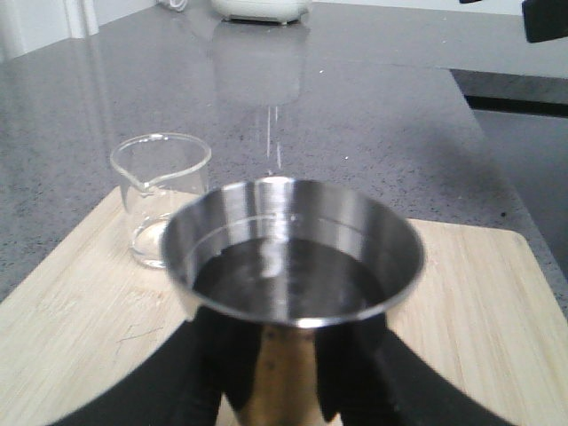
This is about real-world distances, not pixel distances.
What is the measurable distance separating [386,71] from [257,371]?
2.107ft

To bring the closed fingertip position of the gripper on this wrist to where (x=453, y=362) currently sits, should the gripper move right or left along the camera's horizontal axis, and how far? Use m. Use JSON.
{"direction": "right", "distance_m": 0.076}

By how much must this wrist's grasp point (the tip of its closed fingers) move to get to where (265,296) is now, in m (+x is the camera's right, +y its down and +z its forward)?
(-0.004, -0.009, -0.011)

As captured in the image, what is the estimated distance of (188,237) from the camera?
0.089 metres

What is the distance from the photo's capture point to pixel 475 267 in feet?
0.826

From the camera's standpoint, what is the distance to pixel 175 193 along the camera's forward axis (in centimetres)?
22.1

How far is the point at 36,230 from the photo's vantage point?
0.296 m

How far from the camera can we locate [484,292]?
0.770 ft

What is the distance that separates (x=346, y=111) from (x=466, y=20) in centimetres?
71.3

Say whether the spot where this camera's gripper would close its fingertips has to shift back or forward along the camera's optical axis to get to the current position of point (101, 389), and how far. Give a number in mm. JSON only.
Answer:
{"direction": "forward", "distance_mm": 65}

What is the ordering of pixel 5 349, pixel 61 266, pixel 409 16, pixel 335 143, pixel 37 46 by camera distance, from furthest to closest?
pixel 409 16, pixel 37 46, pixel 335 143, pixel 61 266, pixel 5 349

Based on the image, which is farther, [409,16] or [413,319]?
[409,16]

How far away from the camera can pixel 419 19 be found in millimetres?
1028

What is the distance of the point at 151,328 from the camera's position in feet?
0.682

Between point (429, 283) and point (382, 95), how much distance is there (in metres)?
0.373

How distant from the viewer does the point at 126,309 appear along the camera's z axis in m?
0.218

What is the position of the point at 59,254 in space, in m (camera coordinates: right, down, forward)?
(-0.127, 0.033, 0.250)

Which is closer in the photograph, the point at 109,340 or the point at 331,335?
the point at 331,335

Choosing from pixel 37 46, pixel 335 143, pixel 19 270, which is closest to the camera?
pixel 19 270

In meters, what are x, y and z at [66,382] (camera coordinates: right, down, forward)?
(-0.090, 0.078, 0.183)

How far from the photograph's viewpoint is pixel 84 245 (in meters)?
0.258

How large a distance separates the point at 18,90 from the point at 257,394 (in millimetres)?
565

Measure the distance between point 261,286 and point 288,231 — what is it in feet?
0.050

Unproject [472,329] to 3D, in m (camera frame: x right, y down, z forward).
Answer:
(0.091, 0.065, 0.213)

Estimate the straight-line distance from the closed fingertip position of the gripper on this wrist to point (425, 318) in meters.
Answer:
0.127

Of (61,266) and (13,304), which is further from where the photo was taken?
(61,266)

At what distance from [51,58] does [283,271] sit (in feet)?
2.197
